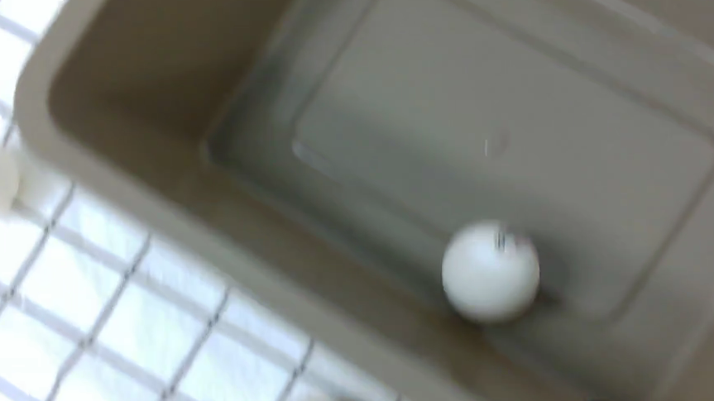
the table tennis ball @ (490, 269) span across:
3.9 centimeters
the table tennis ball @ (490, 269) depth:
30.1 centimeters
